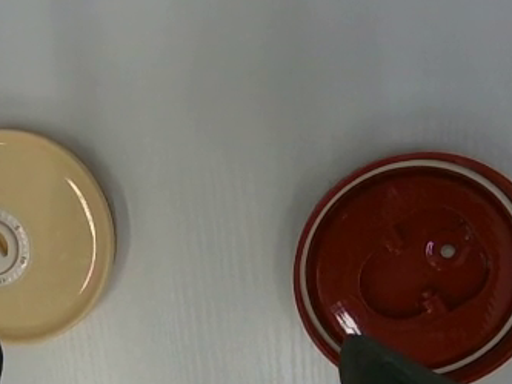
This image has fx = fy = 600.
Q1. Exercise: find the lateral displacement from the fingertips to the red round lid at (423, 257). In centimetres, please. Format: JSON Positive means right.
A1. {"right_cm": 12.2}

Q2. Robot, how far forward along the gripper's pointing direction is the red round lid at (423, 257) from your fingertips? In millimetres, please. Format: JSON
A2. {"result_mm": 111}

